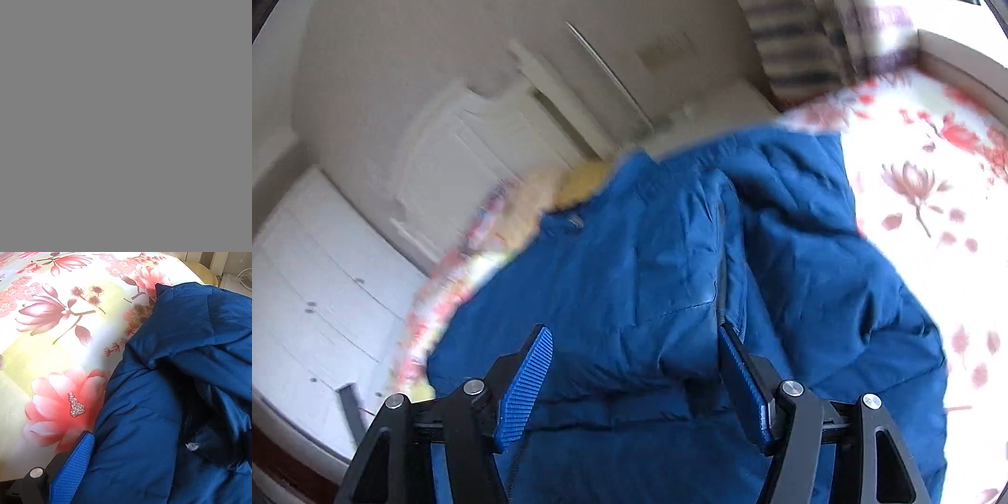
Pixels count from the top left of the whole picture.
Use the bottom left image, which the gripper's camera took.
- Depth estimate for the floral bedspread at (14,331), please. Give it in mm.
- Roughly 153 millimeters from the viewpoint.
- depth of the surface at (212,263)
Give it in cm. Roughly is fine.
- The depth is 76 centimeters.
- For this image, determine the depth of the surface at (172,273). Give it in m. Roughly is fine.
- 0.29 meters.
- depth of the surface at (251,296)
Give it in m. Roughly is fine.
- Approximately 0.62 meters.
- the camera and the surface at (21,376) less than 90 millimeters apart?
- No
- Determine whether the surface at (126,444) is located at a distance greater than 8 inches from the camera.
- No
